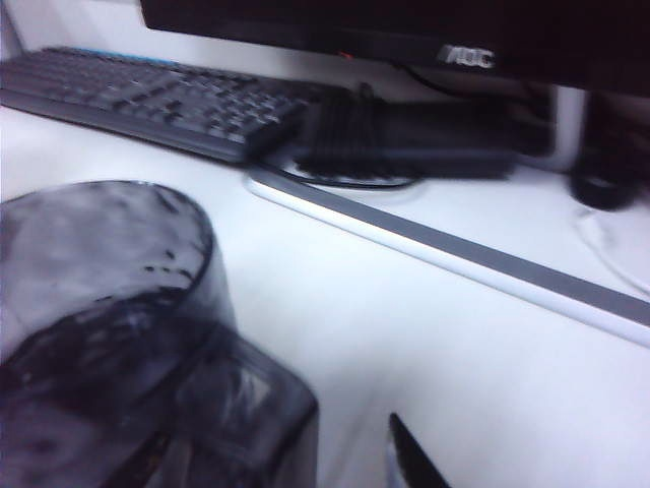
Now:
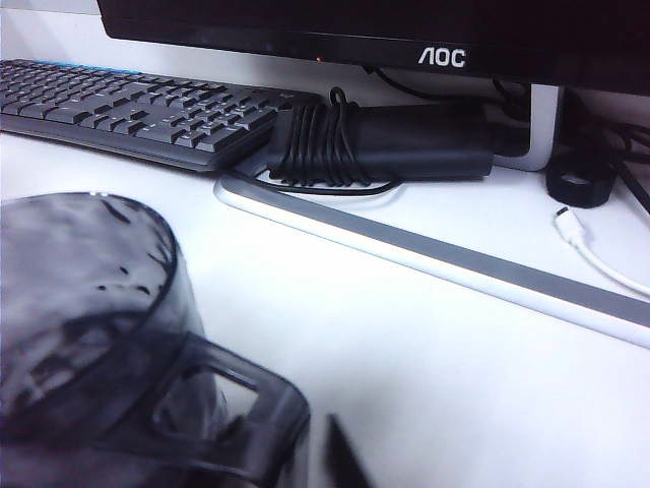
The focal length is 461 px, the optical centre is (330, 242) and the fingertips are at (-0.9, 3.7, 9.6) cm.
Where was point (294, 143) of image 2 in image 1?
[321, 137]
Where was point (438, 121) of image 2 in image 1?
[464, 119]
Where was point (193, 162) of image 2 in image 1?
[224, 152]
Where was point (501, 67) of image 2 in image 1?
[528, 70]
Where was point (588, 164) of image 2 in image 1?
[614, 168]
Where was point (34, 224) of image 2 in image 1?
[91, 206]
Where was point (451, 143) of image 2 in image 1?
[476, 142]
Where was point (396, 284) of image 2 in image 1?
[415, 278]
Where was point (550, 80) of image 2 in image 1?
[575, 84]
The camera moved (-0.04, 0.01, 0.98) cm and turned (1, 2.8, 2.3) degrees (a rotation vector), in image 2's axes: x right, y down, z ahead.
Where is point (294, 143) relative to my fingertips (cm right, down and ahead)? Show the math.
Match in image 1: (321, 137)
Lens distortion: small
Corrected for the turn = (321, 137) rotated by (-1, -2.8, -2.3) degrees = (294, 146)
Shift in y = 146 - 143 = 3 px, too small to triangulate
Depth by eye ≈ 30.8 cm
Right of the camera = (x - centre x) * depth / focal length = (294 - 330) * 30.8 / 461 = -2.4 cm
Down from the camera = (y - centre y) * depth / focal length = (143 - 242) * 30.8 / 461 = -6.6 cm
Offset = (right, down, depth) - fingertips = (-2.4, -6.6, 30.8) - (-0.9, 3.7, 9.6) = (-1.5, -10.3, 21.2) cm
Between the fingers? no
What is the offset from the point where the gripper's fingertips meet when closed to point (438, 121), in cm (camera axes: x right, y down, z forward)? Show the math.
Match in image 1: (464, 119)
Lens distortion: small
Corrected for the turn = (464, 119) rotated by (-1, -2.8, -2.3) degrees = (435, 124)
Shift in x = 435 - 438 = -3 px, too small to triangulate
Depth by eye ≈ 31.1 cm
Right of the camera = (x - centre x) * depth / focal length = (438 - 330) * 31.1 / 461 = 7.3 cm
Down from the camera = (y - centre y) * depth / focal length = (121 - 242) * 31.1 / 461 = -8.2 cm
Offset = (right, down, depth) - fingertips = (7.3, -8.2, 31.1) - (-0.9, 3.7, 9.6) = (8.2, -11.9, 21.5) cm
Between the fingers? no
